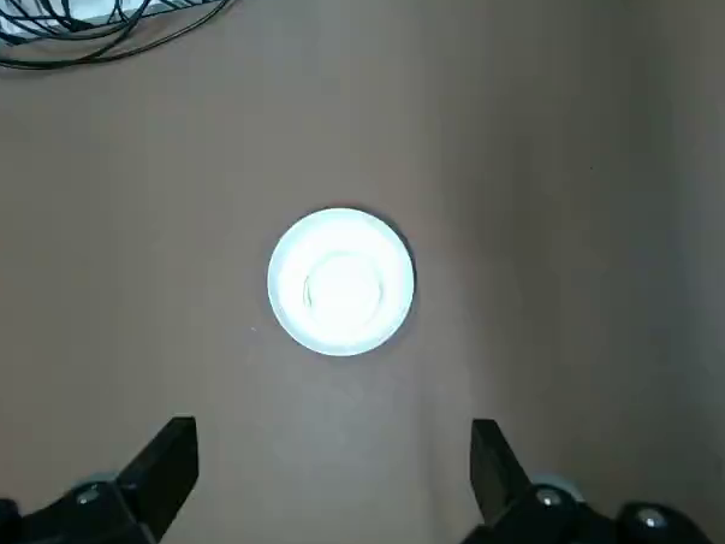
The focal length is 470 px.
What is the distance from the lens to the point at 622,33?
0.564 metres

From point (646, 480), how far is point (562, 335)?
20.7 cm

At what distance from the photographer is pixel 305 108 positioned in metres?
0.603

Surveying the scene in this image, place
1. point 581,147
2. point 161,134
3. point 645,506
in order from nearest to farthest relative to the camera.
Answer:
point 645,506
point 581,147
point 161,134

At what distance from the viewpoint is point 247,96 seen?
0.610 metres

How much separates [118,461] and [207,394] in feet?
0.536

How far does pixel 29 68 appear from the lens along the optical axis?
63.7 centimetres

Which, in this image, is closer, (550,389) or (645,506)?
(645,506)

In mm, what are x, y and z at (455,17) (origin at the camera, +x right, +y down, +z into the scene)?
(116, -319, 583)

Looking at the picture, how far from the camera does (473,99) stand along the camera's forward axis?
1.913 feet

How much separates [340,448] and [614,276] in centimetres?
41.0

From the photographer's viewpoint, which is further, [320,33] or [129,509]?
[320,33]

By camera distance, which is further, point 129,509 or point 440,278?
point 440,278

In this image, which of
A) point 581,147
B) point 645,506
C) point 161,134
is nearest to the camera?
point 645,506

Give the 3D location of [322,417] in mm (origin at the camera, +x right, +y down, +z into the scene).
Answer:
(-52, 191, 612)

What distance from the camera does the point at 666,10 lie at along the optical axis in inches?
22.00

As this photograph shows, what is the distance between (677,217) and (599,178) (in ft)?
0.340

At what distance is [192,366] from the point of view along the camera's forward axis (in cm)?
62.7

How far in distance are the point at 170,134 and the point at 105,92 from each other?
4.34 inches

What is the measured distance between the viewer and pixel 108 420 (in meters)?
0.640

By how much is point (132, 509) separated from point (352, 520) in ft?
1.892

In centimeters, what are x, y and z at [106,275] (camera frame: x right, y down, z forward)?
(-35.1, 0.4, 63.5)

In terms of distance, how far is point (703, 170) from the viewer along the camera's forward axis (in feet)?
1.831
